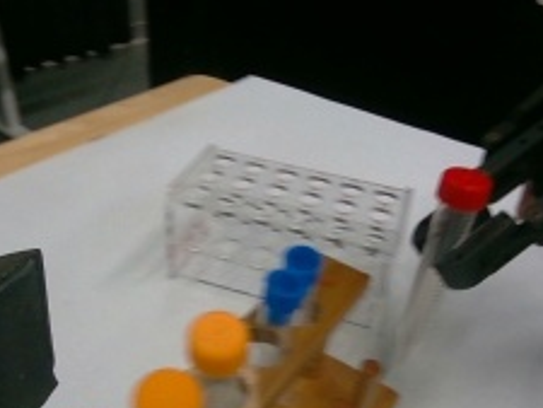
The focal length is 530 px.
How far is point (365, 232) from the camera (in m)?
0.328
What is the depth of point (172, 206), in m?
0.348
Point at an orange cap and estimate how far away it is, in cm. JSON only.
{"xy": [167, 394], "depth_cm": 15.4}
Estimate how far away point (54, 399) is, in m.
0.298
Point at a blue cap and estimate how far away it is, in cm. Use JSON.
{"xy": [285, 290], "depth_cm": 21.0}
